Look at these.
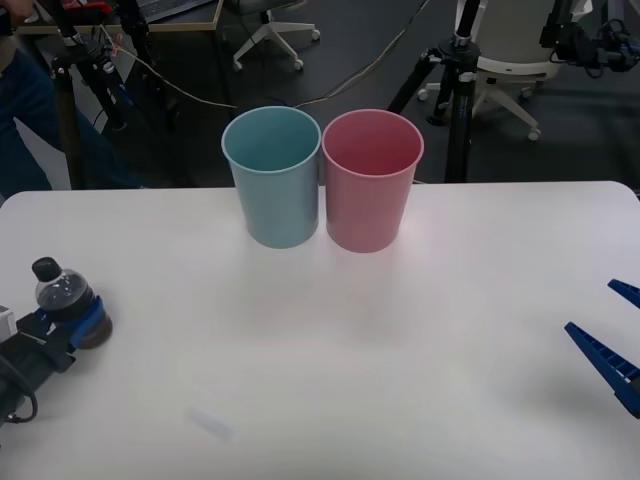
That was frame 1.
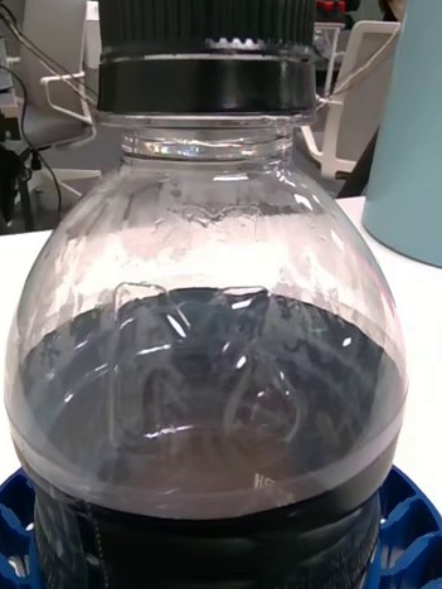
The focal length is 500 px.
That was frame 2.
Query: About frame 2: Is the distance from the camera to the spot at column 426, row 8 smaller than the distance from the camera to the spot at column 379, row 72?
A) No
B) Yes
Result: B
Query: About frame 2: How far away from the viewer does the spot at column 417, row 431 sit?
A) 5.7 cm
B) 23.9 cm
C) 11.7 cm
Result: B
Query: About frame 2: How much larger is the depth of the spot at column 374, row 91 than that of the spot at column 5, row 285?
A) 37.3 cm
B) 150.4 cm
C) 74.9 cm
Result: B
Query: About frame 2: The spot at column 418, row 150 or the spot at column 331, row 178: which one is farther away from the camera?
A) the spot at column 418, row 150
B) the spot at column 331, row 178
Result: B
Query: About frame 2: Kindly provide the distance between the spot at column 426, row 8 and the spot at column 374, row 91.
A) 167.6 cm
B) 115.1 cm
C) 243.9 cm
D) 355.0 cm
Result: A
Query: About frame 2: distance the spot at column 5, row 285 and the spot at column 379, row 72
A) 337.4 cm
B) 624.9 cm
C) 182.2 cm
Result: C
